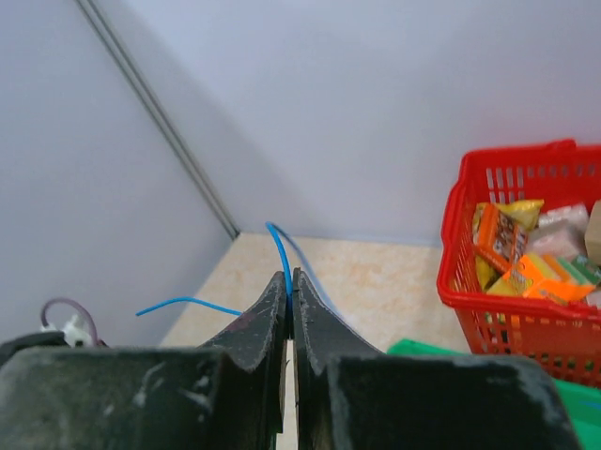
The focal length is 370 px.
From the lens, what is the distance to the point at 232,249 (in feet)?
3.560

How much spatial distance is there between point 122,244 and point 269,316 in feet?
2.880

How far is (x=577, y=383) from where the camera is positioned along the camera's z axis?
0.504 metres

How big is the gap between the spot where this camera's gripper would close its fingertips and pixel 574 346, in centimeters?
46.9

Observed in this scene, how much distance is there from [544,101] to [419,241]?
0.385 m

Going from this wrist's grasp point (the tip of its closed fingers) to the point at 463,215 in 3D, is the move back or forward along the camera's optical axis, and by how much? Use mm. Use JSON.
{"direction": "forward", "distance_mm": 408}

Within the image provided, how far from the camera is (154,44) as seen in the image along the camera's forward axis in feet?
2.585

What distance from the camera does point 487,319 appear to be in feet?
1.583

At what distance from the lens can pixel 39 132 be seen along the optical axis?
28.08 inches

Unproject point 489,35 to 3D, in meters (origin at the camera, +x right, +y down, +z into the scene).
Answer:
(0.270, -0.276, 0.519)

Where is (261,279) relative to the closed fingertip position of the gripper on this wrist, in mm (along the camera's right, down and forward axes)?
(-97, 114, 804)

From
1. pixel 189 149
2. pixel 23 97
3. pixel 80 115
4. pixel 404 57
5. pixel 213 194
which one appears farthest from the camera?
pixel 213 194

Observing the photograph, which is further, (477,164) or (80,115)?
(80,115)

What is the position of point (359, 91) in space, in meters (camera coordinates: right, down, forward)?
(0.106, -0.248, 0.663)

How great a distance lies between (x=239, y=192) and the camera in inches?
40.18

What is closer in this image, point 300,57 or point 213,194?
point 300,57

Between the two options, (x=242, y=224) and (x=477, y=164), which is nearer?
(x=477, y=164)

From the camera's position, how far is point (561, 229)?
59.0 cm

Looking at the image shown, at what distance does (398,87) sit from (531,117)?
0.701ft

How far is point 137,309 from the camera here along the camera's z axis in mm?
911

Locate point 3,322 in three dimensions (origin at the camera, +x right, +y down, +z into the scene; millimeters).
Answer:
(-556, 178, 680)

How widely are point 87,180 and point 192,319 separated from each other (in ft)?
1.337

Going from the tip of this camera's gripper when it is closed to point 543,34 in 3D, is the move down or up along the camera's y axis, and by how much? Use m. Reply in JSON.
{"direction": "up", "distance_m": 0.283}

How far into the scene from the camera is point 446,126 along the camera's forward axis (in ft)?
2.095

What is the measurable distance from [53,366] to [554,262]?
0.665 meters

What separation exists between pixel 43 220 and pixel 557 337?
0.887 m

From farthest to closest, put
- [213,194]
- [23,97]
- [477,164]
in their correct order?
[213,194]
[23,97]
[477,164]
